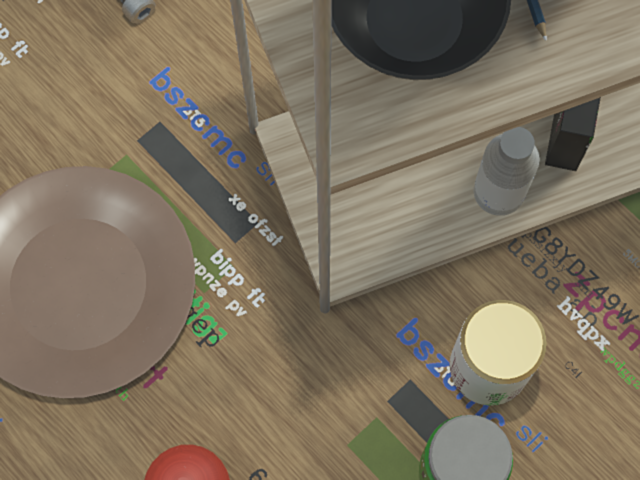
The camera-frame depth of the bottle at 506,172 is 116 cm.
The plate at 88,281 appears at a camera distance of 125 cm.
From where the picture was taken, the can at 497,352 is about 112 cm away.
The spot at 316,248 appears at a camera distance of 124 cm.
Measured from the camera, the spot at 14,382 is 120 cm away.
